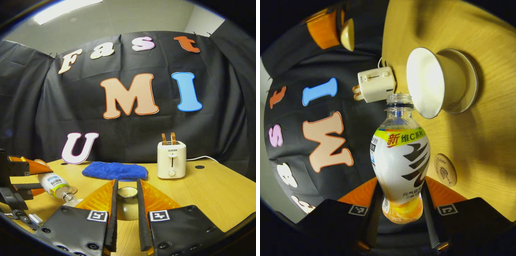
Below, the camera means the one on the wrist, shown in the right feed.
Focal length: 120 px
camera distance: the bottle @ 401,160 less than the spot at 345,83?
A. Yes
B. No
A
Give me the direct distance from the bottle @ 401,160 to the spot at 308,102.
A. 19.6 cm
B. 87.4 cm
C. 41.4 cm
B
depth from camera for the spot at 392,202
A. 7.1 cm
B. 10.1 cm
B
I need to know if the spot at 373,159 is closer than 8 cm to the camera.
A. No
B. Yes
A
